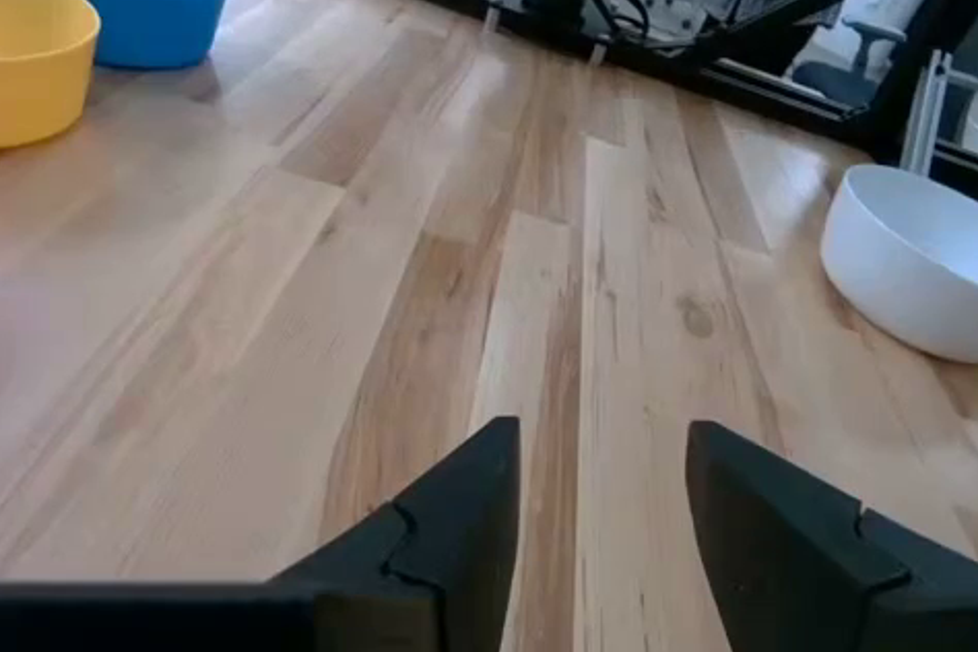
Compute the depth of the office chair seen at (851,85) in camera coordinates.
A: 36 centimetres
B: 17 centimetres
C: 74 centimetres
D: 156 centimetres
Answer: C
